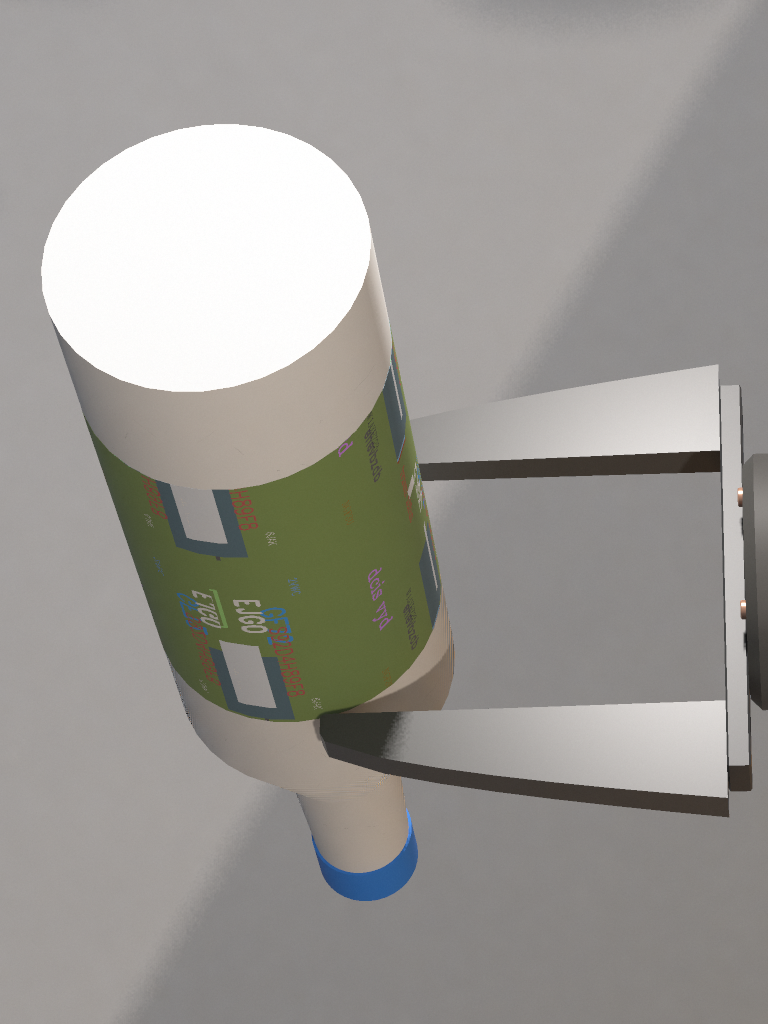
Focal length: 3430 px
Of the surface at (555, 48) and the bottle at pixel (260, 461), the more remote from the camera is the surface at (555, 48).
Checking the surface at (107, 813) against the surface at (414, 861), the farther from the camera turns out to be the surface at (107, 813).
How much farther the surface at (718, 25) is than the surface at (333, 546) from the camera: 1.28 m.
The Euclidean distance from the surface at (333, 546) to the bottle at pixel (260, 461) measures 0.05 m.
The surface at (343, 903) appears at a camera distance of 2.07 m.
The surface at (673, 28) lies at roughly 2.10 m from the camera.
